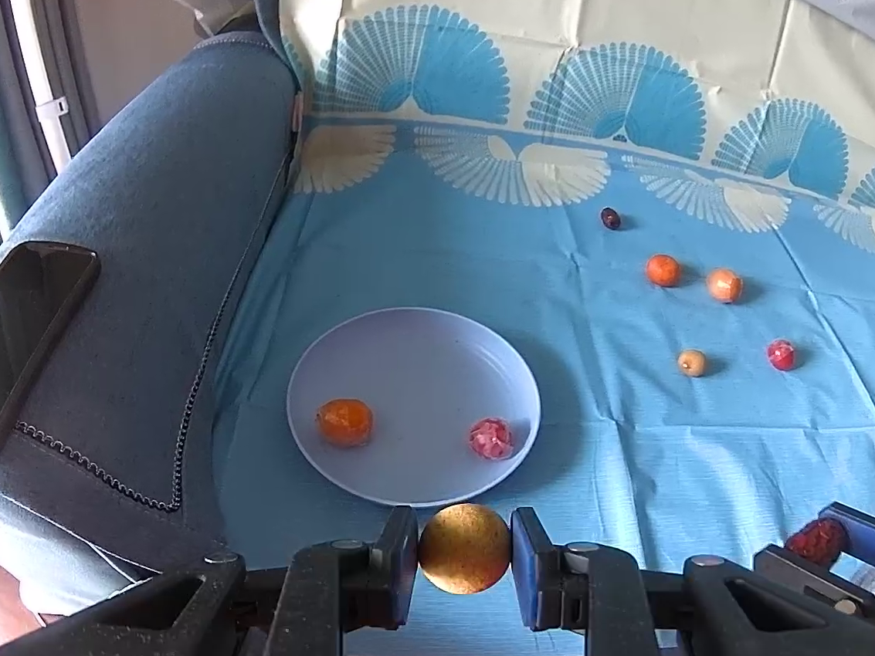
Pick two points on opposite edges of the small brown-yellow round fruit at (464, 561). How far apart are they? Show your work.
True size: about 2.2 cm
Endpoints: (464, 504), (464, 593)
Size in the image = 593 - 504 = 89 px
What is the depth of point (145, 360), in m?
0.339
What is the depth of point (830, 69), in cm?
66.8
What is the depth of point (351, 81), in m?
0.671
